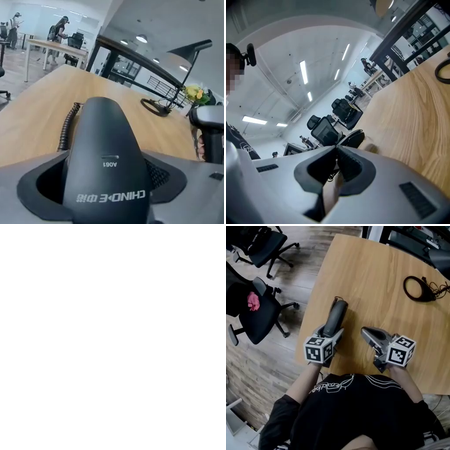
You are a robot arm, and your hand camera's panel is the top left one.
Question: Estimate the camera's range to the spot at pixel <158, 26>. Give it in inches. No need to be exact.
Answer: Approximately 109 inches

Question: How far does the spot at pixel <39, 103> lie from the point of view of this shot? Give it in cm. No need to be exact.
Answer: Approximately 17 centimetres

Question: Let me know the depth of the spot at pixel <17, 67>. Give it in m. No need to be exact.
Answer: Approximately 1.42 metres

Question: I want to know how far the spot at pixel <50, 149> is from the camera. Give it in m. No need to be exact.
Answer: Approximately 0.12 metres

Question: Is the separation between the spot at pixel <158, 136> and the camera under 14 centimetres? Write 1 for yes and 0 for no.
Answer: 0

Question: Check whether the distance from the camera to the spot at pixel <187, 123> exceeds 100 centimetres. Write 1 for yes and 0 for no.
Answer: 0

